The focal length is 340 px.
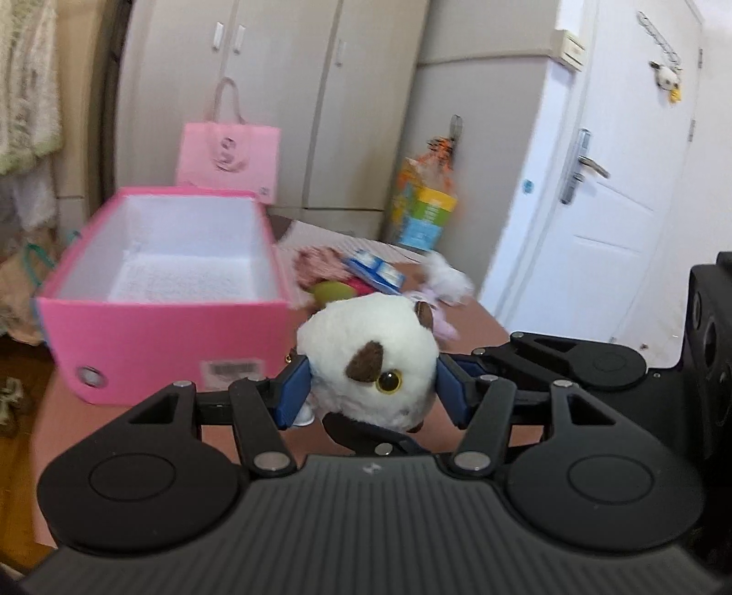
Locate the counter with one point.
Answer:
(462, 321)

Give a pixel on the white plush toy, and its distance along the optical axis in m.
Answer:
[366, 357], 0.135 m

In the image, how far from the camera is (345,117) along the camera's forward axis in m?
1.133

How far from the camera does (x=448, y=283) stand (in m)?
0.515

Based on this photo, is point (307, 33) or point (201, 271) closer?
point (201, 271)

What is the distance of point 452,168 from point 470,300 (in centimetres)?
60.3

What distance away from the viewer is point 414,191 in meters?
0.986

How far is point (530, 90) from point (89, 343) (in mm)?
946

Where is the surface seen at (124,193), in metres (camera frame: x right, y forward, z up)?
(-0.341, 0.374, 0.124)

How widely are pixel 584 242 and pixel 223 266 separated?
1.013m

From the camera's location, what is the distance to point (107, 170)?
0.876 meters

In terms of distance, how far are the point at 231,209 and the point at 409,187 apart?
698mm

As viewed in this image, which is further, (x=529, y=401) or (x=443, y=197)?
(x=443, y=197)

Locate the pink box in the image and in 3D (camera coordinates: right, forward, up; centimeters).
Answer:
(165, 339), at (-14.8, 21.4, -4.1)

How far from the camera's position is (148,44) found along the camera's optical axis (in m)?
0.694

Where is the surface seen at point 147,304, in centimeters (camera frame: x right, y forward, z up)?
(-15.0, 19.6, -1.5)

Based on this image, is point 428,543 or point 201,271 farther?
point 201,271

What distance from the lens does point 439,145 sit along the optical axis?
975 mm

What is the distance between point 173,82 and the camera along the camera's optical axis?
0.807 meters

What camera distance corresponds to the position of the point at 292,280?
0.487 m
